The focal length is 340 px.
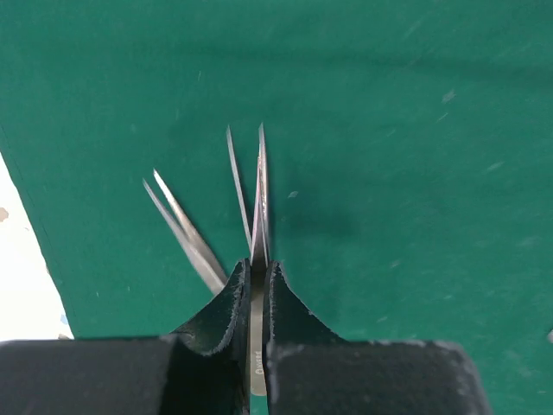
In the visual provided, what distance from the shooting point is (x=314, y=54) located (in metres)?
0.13

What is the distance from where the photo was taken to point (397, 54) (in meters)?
0.13

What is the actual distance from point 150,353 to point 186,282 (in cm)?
18.2

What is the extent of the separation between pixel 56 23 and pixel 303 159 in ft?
0.40

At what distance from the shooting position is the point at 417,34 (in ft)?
0.41

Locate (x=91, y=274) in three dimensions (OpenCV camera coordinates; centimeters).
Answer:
(-12.3, 4.1, 21.6)

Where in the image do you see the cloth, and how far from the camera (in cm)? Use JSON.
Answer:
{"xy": [389, 173], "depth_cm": 15.3}

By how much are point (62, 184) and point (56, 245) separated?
0.156 feet

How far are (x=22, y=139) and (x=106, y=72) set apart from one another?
67mm

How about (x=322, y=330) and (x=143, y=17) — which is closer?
(x=322, y=330)

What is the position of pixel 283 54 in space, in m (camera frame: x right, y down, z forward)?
(0.001, -0.063, 0.136)

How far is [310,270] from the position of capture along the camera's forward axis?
186 millimetres

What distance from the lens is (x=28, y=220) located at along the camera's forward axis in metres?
0.20

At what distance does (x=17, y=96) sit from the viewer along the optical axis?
0.16 metres

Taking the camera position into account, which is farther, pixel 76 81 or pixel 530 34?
pixel 76 81

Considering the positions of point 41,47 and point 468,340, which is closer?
point 41,47

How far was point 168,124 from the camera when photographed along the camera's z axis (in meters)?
0.16

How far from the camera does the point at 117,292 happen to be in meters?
0.22
